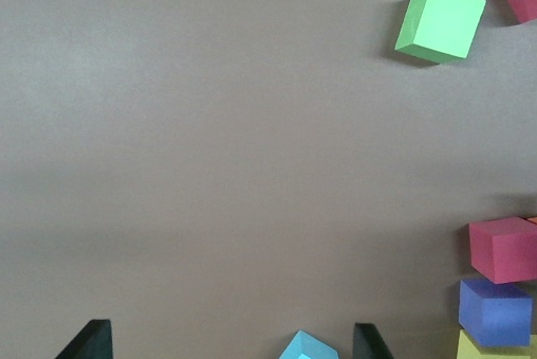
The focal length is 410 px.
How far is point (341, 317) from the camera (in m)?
0.555
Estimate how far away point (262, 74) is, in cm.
49.9
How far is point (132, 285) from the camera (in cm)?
56.1
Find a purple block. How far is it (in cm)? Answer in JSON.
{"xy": [496, 311], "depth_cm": 48.0}
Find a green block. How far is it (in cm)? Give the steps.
Pixel: (442, 17)
Opposite edges: (406, 14), (474, 36)
Size in the image = √((474 − 406)² + (36 − 14)²) = 71 px
True size ≈ 7.6 cm
Depth = focal length × true size ÷ size in the image = 410 × 7.6 ÷ 71 = 43.9 cm
